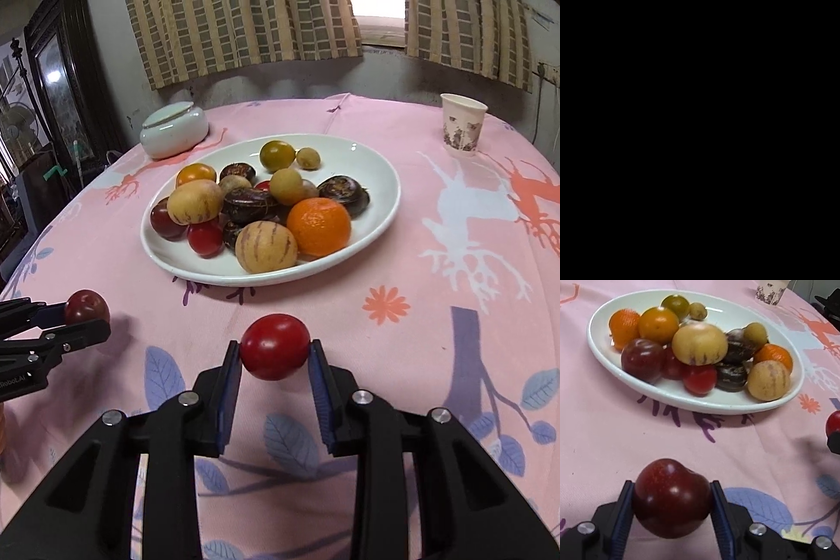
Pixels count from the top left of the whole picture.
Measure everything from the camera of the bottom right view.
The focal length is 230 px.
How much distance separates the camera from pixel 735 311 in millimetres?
328

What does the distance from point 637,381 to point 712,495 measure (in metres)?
0.100

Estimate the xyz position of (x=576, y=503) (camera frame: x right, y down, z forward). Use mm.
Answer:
(-83, 57, 130)

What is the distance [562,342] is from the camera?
0.728ft

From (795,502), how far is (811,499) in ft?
0.067

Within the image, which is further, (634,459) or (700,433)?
(700,433)

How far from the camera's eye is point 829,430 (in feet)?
0.561

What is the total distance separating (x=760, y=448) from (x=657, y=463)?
119 mm

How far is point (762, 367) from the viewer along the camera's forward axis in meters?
0.194

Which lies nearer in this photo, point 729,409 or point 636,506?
point 636,506

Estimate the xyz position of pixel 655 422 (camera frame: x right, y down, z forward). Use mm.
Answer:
(-37, 2, 189)

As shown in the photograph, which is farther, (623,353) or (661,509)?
(623,353)

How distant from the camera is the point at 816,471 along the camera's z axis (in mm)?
201

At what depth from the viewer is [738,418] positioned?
0.211 m

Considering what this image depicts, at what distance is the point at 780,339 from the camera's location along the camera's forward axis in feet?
0.963

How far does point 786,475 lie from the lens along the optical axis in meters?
0.189

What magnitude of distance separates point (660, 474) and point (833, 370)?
0.367m
